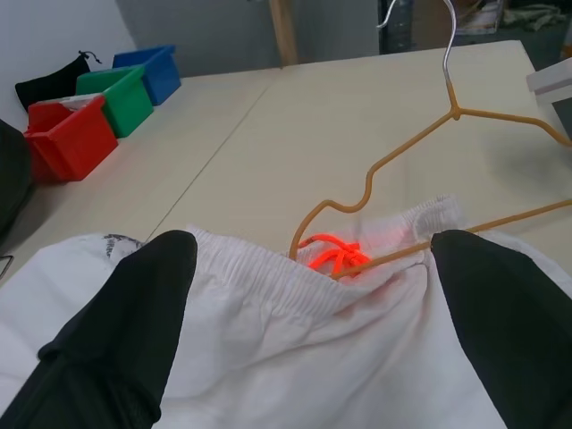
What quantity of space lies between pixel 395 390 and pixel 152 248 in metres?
0.15

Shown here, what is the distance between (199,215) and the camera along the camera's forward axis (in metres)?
0.36

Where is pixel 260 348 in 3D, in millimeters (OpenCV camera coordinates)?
(-15, 78, 209)

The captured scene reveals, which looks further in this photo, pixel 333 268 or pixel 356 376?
pixel 333 268

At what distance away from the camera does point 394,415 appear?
0.17 m

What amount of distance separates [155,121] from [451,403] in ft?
1.87

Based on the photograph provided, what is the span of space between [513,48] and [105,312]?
664 mm

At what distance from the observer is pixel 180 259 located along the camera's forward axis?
88mm

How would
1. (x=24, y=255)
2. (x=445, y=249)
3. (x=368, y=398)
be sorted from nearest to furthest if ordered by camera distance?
(x=445, y=249) < (x=368, y=398) < (x=24, y=255)

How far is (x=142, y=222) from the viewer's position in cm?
37.1

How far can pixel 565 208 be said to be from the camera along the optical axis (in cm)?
27.6

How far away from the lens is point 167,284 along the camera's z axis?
0.08m

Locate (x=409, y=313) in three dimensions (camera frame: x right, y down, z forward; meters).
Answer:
(0.073, 0.058, 0.208)

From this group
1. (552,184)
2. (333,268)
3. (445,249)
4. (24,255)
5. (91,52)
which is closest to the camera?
(445,249)

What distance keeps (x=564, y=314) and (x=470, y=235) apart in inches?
1.28

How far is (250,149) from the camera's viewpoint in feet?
1.47

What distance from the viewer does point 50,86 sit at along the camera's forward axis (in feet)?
1.99

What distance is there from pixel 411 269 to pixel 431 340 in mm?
51

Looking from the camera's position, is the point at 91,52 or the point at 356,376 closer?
the point at 356,376

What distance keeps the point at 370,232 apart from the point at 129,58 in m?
0.65

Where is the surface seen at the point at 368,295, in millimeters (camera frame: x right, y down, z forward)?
(52, 50, 223)

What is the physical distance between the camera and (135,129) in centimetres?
57.8

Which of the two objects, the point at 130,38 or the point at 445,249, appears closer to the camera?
the point at 445,249
